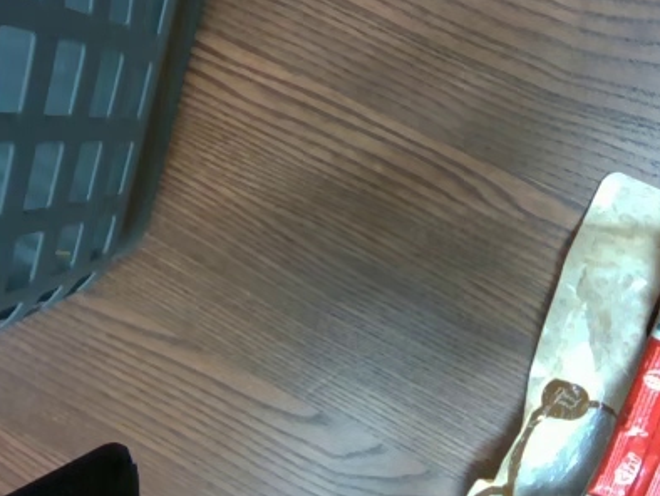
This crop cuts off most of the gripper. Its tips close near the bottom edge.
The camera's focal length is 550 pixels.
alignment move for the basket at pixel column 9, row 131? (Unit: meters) Left by 0.128 metres / up by 0.040 metres.
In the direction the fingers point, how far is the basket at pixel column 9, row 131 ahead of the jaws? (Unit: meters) 0.105 metres.
